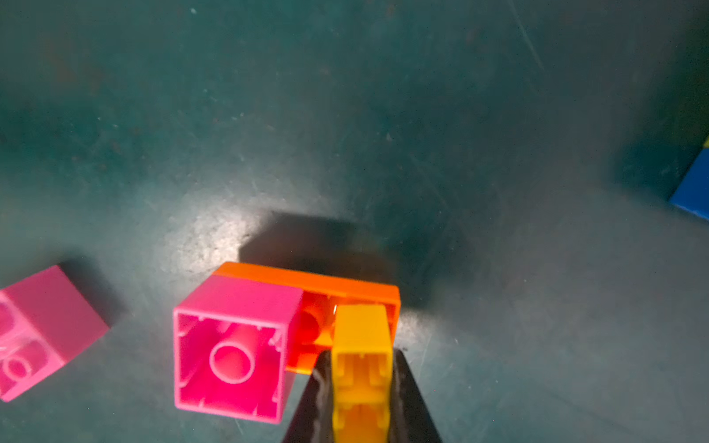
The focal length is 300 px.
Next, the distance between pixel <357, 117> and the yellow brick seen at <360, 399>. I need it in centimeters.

Best guess: 7.8 centimeters.

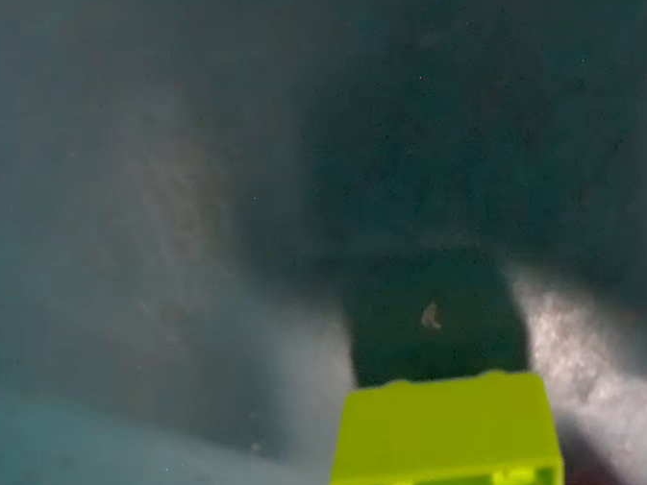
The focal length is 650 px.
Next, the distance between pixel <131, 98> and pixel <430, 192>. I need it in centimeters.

Best guess: 4.1 centimeters.

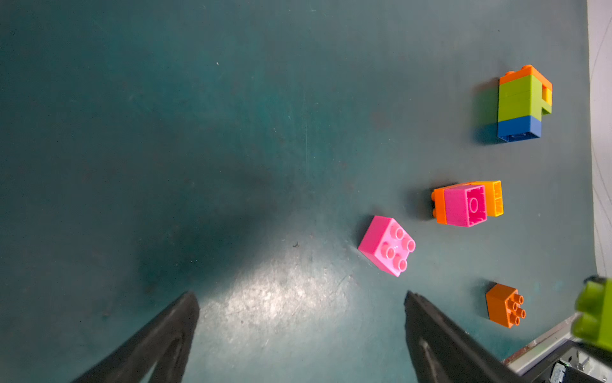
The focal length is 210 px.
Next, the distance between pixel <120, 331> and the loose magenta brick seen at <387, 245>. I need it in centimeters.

Best guess: 16.3 centimeters.

